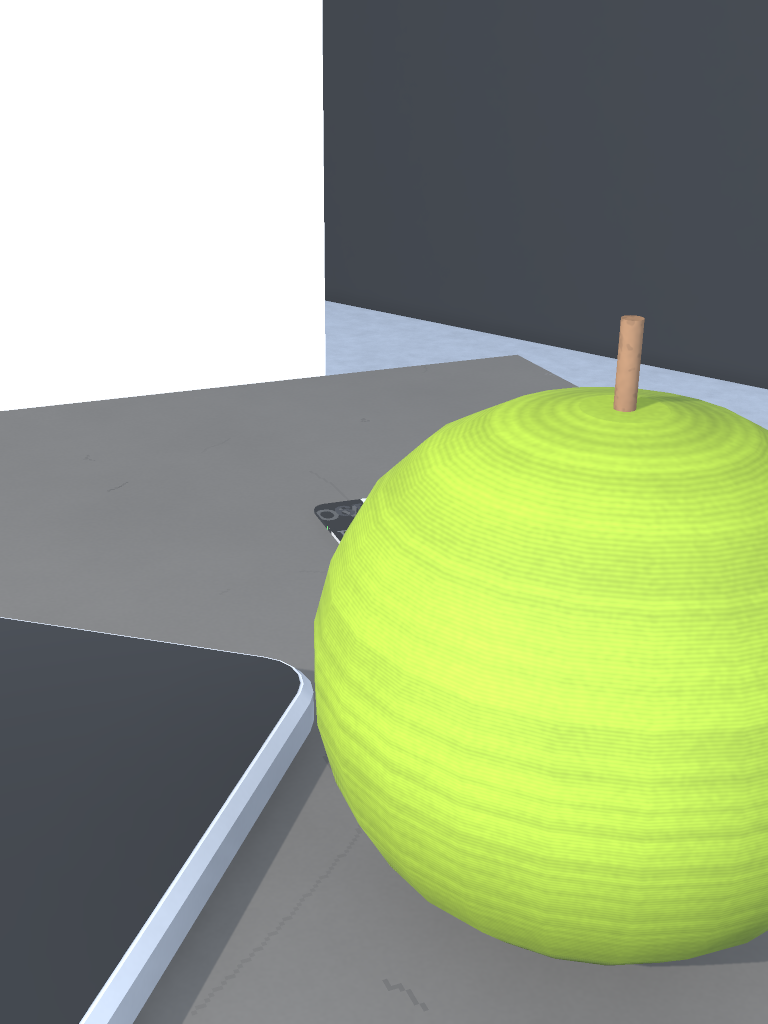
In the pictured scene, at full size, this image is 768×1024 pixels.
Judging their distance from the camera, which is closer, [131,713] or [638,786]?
[638,786]

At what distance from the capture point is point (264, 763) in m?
0.172

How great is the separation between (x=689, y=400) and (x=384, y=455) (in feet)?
0.550

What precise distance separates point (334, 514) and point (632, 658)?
0.160 metres

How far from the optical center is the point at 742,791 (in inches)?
4.55

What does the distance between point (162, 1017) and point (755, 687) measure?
2.98 inches

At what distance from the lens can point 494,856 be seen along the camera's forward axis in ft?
0.400

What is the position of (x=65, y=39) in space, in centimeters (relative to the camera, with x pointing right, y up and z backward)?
(-13.0, 19.3, -50.3)

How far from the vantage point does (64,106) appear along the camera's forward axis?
0.512 meters

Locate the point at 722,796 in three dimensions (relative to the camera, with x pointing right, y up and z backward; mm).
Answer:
(32, -27, -115)

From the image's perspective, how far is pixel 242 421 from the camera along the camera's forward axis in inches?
13.03

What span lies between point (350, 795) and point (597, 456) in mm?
47

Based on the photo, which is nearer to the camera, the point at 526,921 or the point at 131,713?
the point at 526,921

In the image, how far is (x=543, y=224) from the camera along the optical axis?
3.711 meters

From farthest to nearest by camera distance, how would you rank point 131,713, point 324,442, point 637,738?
point 324,442
point 131,713
point 637,738

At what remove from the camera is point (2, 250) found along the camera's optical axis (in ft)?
1.717

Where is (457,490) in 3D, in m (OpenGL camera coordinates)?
(0.008, 0.002, -0.129)

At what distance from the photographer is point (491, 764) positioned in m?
0.119

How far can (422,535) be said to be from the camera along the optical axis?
0.128 metres

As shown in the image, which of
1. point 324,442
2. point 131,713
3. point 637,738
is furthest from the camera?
point 324,442
